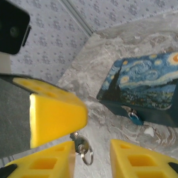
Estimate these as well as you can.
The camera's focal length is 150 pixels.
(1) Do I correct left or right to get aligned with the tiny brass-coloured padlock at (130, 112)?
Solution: right
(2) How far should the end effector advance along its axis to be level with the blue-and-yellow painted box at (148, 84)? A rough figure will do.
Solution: approx. 0.19 metres
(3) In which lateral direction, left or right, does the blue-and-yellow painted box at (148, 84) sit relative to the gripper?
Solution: right
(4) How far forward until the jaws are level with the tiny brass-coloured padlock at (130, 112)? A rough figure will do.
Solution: approx. 0.20 metres
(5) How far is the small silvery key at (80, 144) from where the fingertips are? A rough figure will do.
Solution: approx. 0.02 metres
